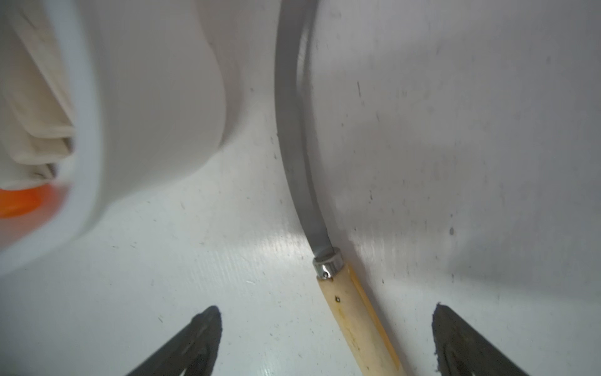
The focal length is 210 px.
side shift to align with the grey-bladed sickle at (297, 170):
Left 0.9 cm.
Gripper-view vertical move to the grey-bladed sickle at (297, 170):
Up.
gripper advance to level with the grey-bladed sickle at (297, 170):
4.3 cm.
